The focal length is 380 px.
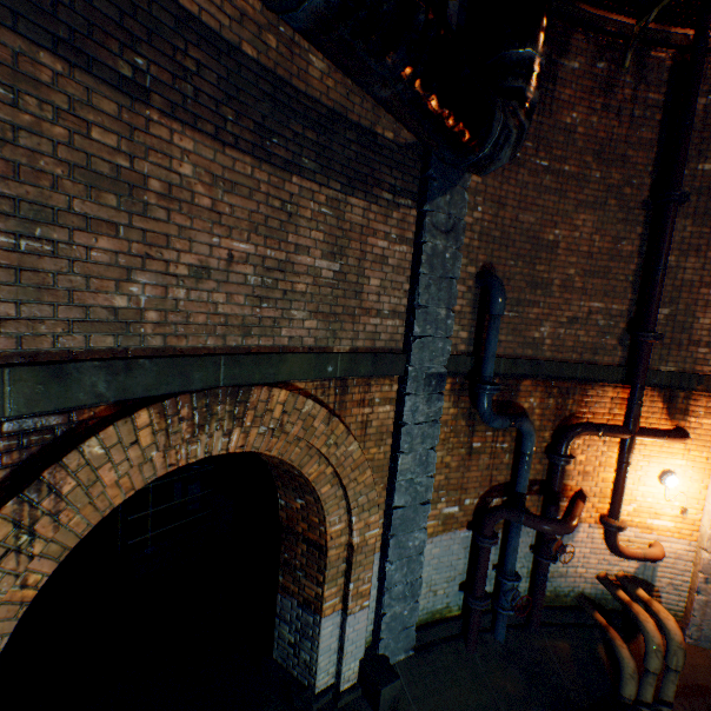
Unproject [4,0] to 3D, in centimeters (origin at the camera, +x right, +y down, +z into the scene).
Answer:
(-175, -177, 190)

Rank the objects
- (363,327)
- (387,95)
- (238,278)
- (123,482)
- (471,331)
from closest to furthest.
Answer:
(387,95) < (123,482) < (238,278) < (363,327) < (471,331)

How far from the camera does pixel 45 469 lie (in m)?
2.19

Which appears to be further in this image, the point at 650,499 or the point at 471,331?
the point at 650,499

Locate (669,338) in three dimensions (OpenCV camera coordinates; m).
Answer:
(5.02, -0.27, 6.01)

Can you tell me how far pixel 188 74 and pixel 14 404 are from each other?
8.16 ft

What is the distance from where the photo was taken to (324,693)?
4.94 m

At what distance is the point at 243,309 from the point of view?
339 centimetres

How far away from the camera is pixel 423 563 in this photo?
540 centimetres

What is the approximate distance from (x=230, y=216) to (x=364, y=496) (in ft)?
11.5

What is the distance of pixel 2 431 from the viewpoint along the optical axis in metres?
2.11

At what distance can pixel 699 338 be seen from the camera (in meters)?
5.96

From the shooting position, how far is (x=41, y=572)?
2.38 meters

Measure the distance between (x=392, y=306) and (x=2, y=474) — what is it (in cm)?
380

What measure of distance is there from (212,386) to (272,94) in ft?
8.49

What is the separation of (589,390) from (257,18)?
640 cm

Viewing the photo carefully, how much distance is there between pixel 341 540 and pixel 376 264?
3.49 metres

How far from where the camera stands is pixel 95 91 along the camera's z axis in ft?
7.51

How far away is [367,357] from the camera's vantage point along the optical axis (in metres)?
4.46

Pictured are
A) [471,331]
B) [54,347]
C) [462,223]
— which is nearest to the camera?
[54,347]

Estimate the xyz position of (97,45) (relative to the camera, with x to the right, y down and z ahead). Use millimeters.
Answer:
(-1538, -1846, 2264)

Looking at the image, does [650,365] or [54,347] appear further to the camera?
[650,365]
